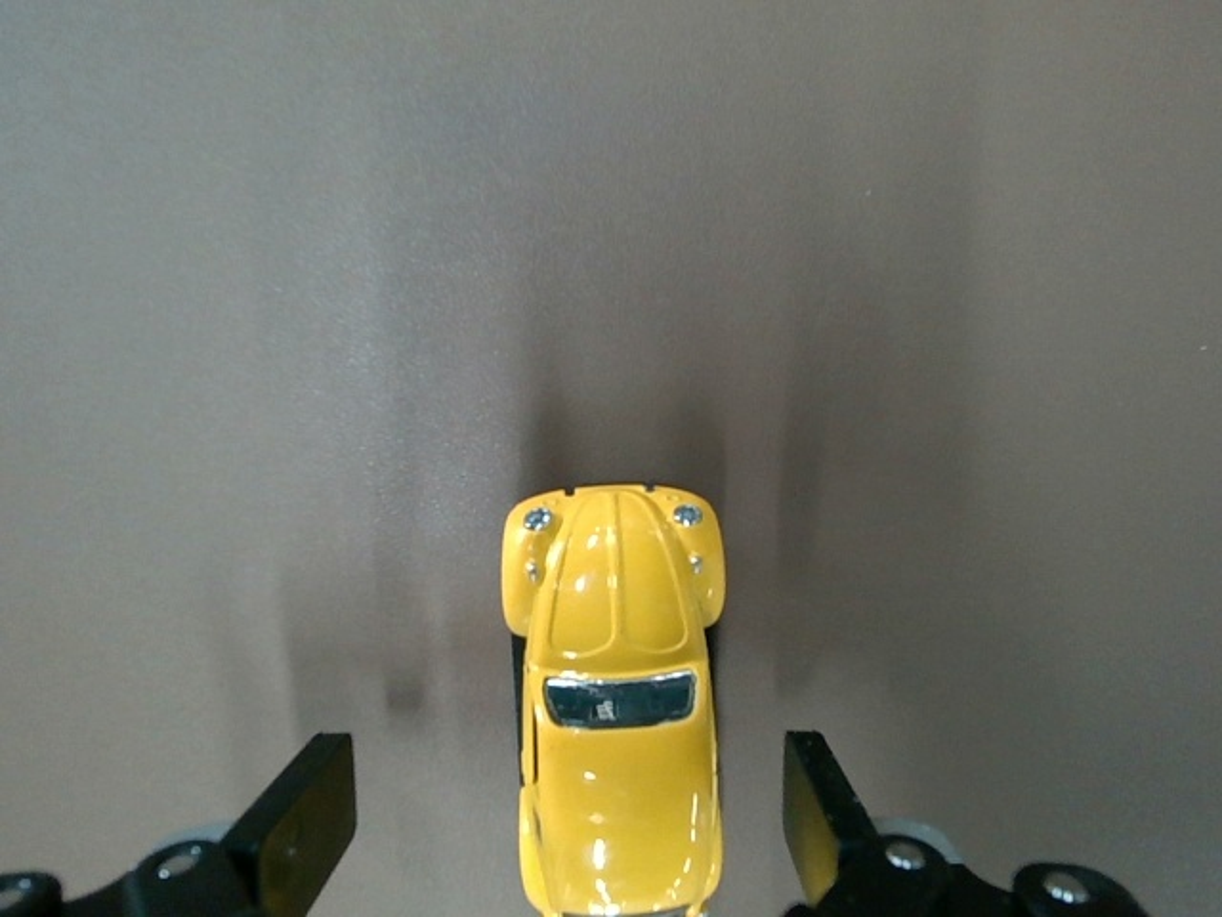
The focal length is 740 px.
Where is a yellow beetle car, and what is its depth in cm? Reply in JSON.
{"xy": [613, 568], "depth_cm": 14.7}
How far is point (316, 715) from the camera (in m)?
0.172
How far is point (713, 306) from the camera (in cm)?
16.5
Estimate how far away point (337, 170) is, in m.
0.156
